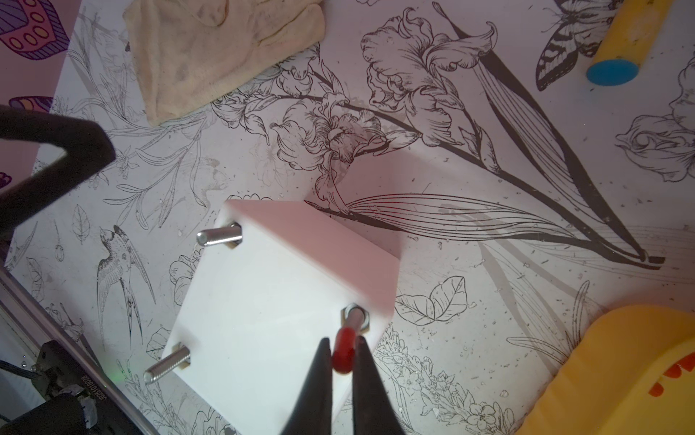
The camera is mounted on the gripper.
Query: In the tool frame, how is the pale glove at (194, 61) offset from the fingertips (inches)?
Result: The gripper should go 6.3 inches left, 4.2 inches up and 9.5 inches forward.
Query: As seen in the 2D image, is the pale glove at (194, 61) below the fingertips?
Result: No.
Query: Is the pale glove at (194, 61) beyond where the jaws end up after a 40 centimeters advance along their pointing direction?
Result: no
